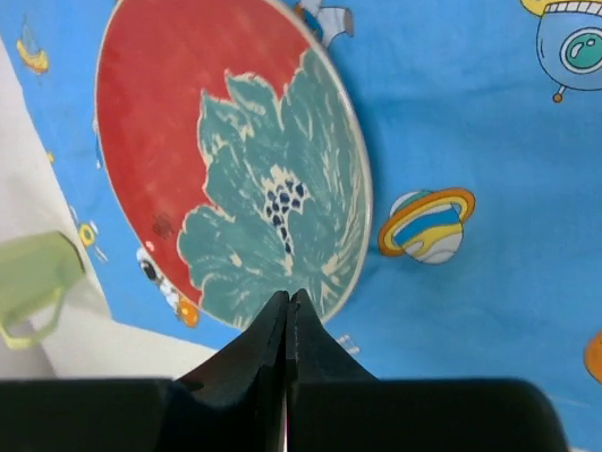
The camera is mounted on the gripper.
Operator: gripper to the cloth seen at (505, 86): go left or go right?
Robot: right
Operator: For this image, determine the depth of the cloth. In inches, please.
Robot: approximately 6.7 inches
Operator: Along the viewing direction, how far away is the plate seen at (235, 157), in inches?
Robot: approximately 10.4 inches
